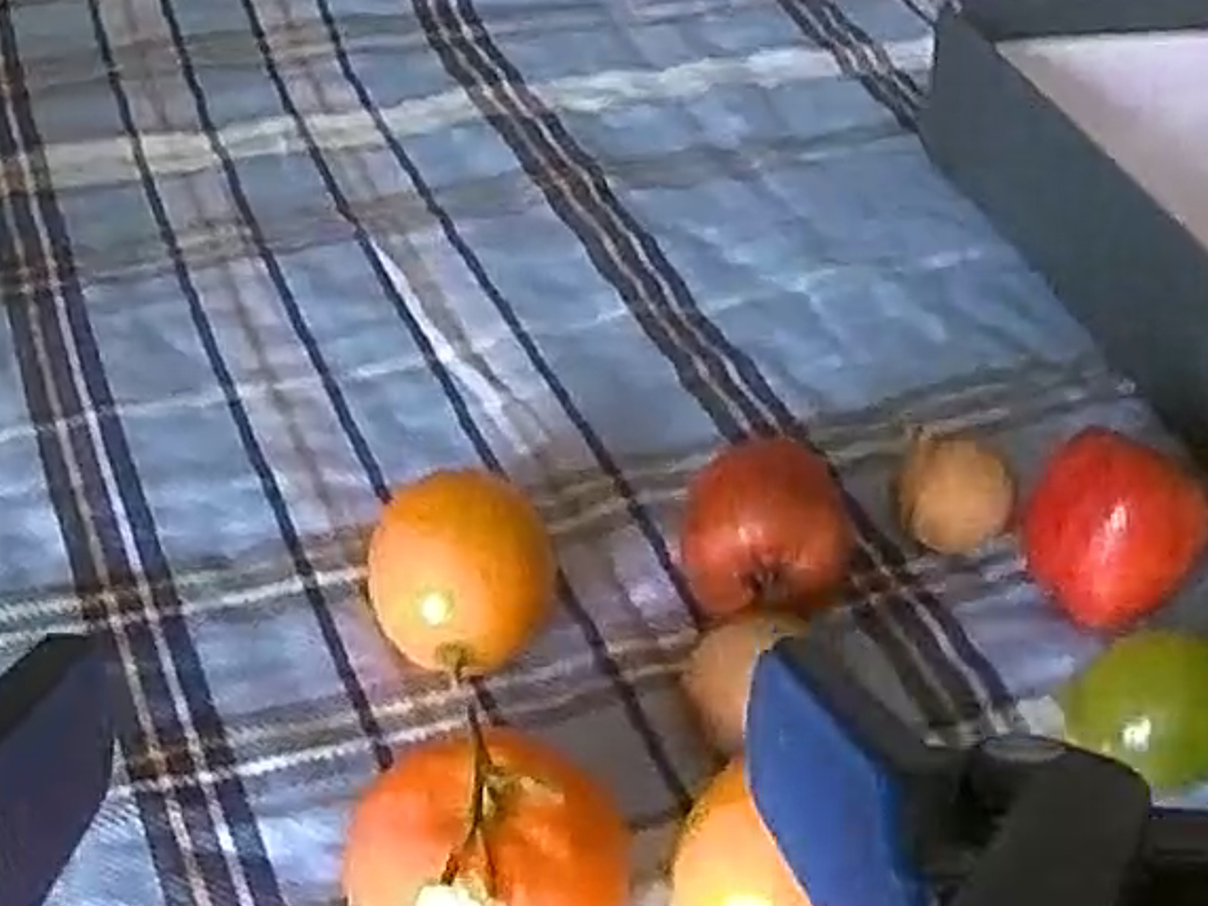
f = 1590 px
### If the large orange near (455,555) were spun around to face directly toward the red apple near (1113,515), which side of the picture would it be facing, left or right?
right

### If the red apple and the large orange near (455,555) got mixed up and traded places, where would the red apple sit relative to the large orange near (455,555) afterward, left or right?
left

